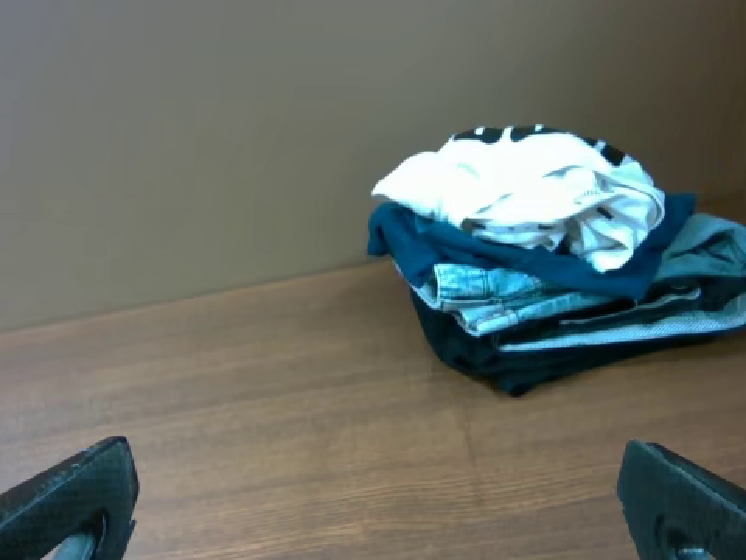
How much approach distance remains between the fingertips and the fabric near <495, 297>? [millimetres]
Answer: 294 millimetres ahead.
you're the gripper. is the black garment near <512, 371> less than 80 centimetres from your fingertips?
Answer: yes
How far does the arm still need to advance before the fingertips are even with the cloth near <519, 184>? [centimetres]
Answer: 32.9 centimetres in the pointing direction.
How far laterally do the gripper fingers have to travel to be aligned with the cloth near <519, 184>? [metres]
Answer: Best guess: 0.103 metres right.
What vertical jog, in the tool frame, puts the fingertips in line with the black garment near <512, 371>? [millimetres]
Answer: It's 155 millimetres down.
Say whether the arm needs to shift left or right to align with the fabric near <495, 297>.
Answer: Right, I think.
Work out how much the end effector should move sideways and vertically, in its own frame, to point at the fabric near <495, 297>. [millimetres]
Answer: Move the gripper 84 millimetres right and 113 millimetres down.
